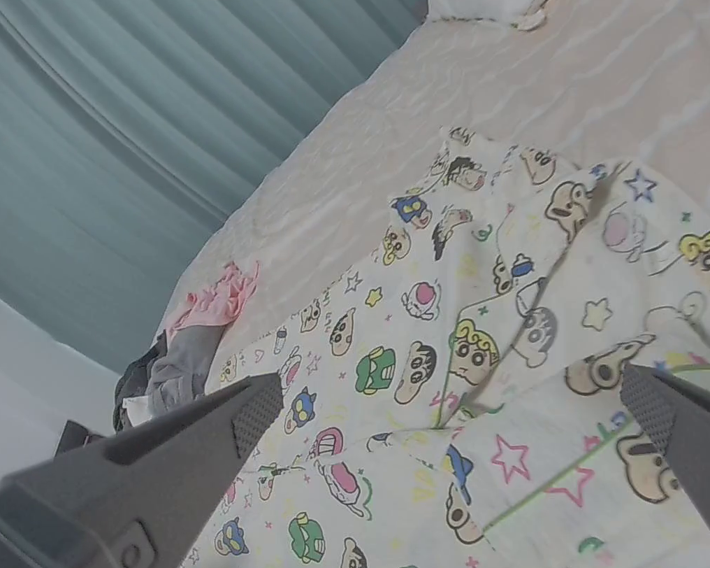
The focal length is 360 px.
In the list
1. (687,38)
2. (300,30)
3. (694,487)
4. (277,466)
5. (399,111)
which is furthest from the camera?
(300,30)

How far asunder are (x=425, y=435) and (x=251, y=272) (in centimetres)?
64.8

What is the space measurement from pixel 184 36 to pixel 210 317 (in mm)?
1274

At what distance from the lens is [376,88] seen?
945mm

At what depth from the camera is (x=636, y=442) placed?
0.415 ft

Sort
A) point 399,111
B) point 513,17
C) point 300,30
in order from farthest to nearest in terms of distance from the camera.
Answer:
point 300,30, point 399,111, point 513,17

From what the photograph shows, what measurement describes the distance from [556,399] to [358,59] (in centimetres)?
160.1

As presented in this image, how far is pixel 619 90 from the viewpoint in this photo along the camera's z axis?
25.3cm

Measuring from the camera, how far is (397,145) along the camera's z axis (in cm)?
58.3

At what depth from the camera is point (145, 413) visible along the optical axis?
691mm

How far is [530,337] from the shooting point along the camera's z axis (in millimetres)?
231

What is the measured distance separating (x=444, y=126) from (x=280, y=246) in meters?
0.409

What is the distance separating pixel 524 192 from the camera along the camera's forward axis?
281 millimetres

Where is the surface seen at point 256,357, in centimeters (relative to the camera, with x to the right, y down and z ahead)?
(-14.4, 10.8, 54.6)

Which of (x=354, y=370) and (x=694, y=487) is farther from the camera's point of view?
(x=354, y=370)

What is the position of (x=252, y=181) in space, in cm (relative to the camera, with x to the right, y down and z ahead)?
(-50.4, -46.9, 170.7)

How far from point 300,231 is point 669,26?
66.7 cm

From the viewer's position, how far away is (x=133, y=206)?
1719 mm

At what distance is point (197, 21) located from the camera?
123.7 cm

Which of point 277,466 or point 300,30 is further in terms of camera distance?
point 300,30

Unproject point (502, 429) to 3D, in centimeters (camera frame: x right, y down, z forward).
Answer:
(7.5, 8.2, 18.4)

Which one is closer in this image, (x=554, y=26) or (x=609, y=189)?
(x=609, y=189)

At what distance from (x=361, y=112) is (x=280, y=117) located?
773mm
